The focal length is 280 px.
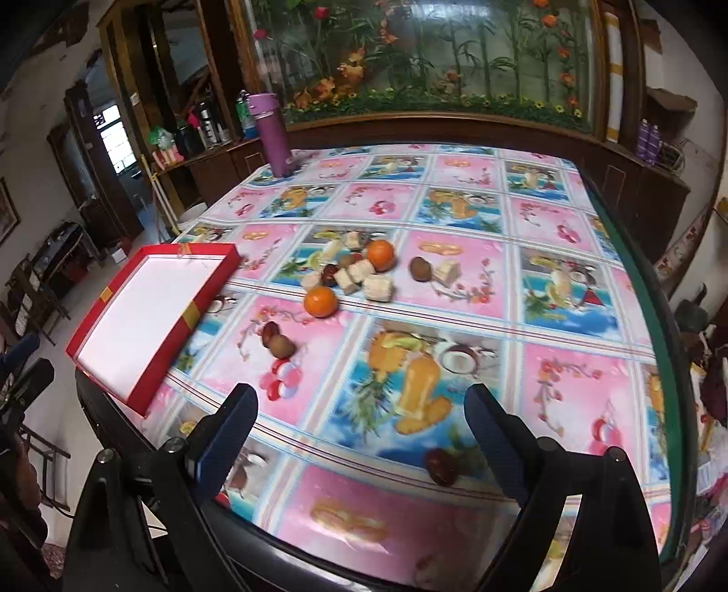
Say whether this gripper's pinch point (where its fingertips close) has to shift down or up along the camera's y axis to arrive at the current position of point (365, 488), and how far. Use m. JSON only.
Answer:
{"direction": "down", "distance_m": 0.086}

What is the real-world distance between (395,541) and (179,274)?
43.9 centimetres

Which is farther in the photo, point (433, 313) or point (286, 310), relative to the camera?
point (286, 310)

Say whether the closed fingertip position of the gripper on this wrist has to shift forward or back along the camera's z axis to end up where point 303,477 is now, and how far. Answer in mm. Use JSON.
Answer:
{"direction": "forward", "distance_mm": 42}

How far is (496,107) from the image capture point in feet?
3.073

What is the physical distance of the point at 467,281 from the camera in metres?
0.280

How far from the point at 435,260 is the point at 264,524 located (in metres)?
0.304

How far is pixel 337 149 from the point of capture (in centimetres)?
66.1

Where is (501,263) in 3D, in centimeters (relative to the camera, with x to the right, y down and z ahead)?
(16.1, -5.0, 28.9)

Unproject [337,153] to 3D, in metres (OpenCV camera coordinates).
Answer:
(-0.059, -0.388, 0.630)

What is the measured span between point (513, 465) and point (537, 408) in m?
0.151

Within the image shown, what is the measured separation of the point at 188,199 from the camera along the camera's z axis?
184.4cm

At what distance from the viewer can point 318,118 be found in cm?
121.5

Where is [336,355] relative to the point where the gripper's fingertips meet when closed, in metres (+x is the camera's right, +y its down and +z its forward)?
(-0.022, 0.006, 0.114)

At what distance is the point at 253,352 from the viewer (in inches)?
10.19

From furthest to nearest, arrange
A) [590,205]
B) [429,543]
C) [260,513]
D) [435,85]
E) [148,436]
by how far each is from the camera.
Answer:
[435,85]
[590,205]
[148,436]
[260,513]
[429,543]

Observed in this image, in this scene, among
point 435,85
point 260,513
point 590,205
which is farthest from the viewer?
point 435,85

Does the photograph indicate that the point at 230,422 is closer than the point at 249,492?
Yes

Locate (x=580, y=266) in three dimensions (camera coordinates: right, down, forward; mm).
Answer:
(272, -51, 265)

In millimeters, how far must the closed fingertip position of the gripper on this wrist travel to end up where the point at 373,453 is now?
84

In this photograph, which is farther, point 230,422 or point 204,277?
point 204,277

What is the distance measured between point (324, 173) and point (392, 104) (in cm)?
91.6

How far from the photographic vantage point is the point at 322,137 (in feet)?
4.114

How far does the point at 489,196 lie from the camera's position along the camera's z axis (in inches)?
15.71

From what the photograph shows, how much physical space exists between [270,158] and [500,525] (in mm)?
730

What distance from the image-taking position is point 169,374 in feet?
0.823

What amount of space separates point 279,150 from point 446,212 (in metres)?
0.425
